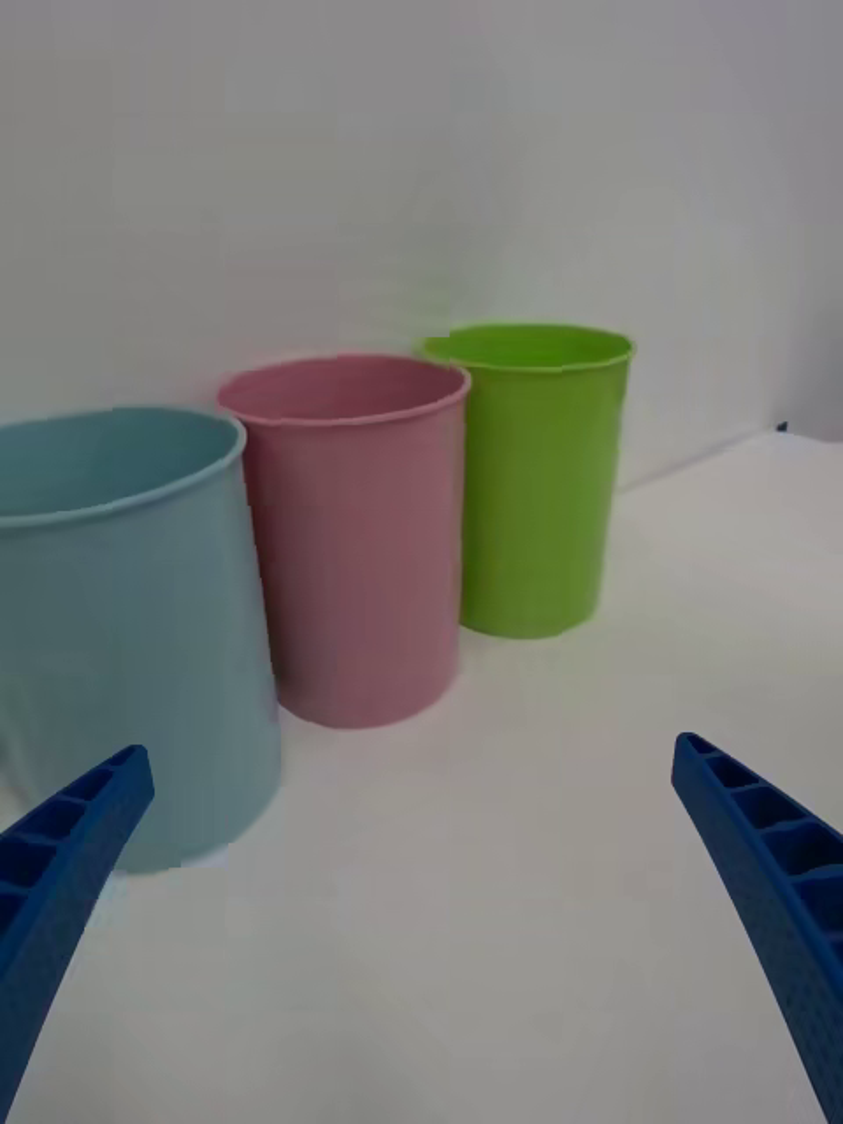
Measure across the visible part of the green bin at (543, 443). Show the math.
Actual size ≈ 26.9 cm
Opposite edges: (527, 325), (527, 636)
Apparent size = 636 − 325 = 311 px
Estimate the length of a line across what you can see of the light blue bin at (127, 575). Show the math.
Actual size ≈ 26.6 cm
Opposite edges: (139, 408), (139, 870)
Apparent size = 870 − 408 = 462 px
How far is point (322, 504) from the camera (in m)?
0.397
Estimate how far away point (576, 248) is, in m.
0.624
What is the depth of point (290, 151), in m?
0.444
